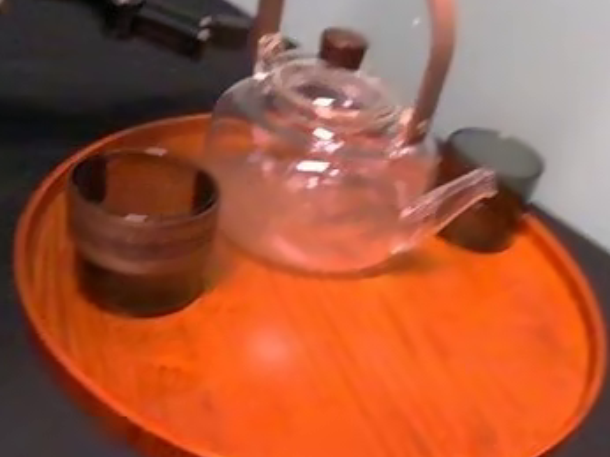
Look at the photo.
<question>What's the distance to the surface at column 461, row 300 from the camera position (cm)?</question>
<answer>40 centimetres.</answer>
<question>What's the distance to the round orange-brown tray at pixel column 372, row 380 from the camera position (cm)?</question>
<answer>34 centimetres.</answer>
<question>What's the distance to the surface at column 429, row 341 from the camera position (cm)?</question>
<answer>37 centimetres.</answer>
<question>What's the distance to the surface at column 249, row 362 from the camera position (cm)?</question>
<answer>33 centimetres.</answer>
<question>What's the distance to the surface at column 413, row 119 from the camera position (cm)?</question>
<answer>37 centimetres.</answer>
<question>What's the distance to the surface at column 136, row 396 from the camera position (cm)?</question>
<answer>30 centimetres.</answer>
